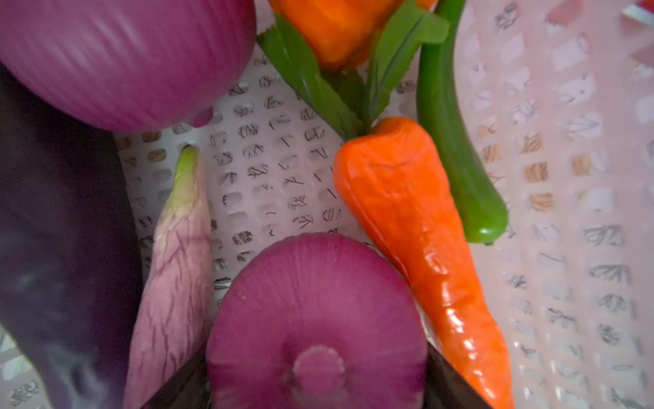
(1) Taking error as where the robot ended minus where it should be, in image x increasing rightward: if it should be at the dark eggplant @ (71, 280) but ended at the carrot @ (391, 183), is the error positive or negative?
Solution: positive
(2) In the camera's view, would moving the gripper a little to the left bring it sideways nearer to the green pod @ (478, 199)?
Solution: no
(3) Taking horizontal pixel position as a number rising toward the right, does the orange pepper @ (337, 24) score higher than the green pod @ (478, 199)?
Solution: no
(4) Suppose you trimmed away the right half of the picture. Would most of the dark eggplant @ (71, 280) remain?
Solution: yes
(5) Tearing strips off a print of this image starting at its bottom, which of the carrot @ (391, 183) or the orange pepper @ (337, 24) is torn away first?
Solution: the carrot
